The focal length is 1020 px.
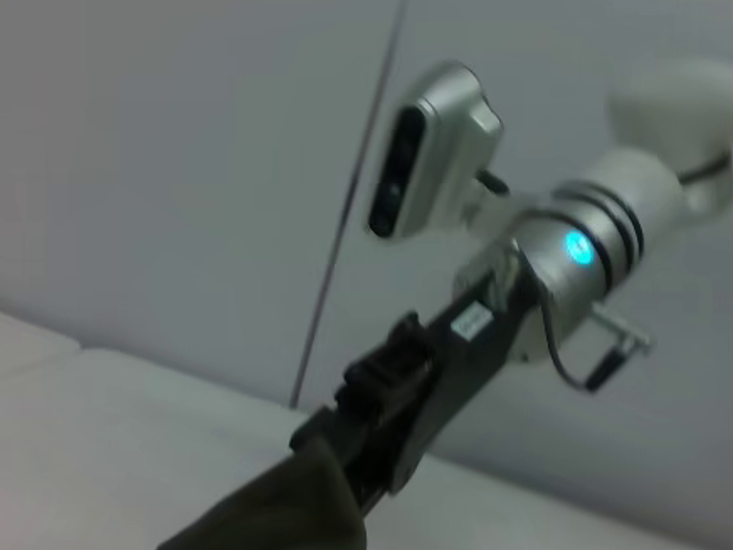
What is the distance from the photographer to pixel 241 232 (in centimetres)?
86.1

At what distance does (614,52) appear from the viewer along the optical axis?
783mm

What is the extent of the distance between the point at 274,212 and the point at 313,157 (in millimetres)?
57

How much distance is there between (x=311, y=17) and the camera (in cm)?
83.0

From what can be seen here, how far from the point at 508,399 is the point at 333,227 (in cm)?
19.8

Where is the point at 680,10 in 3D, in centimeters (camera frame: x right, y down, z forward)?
(23.0, -19.5, 77.0)

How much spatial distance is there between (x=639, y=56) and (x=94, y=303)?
495 mm

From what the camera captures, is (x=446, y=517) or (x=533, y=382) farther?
(x=533, y=382)

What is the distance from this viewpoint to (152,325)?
886 mm

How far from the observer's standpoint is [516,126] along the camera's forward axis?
0.804 m

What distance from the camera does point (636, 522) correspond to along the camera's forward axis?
805 millimetres

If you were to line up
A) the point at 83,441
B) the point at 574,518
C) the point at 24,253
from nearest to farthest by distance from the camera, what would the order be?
the point at 83,441
the point at 574,518
the point at 24,253

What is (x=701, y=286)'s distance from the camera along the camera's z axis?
78.4 cm

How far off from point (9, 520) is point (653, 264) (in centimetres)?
50.0

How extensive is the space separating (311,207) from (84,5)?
26.3 centimetres

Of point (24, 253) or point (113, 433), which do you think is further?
point (24, 253)

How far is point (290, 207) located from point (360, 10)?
0.169 metres

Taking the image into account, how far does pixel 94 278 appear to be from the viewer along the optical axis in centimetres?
89.3

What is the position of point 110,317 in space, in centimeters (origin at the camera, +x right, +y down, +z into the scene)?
(-22.5, 3.7, 89.3)

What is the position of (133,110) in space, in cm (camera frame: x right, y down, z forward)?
(-19.9, -14.1, 87.0)

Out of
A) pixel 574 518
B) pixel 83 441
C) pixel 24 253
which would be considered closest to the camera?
pixel 83 441

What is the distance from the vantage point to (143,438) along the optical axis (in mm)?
691

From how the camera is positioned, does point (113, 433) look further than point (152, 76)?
No
